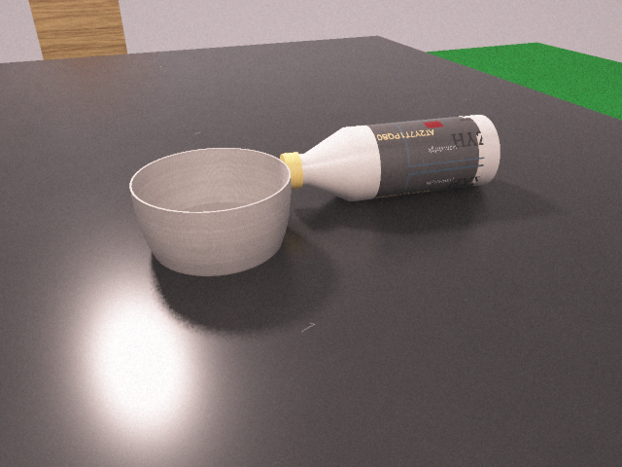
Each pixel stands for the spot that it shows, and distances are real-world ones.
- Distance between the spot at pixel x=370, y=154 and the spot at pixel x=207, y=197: 139 mm
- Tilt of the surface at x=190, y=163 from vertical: 2 degrees
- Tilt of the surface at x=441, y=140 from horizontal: 45 degrees
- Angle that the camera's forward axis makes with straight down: 60 degrees
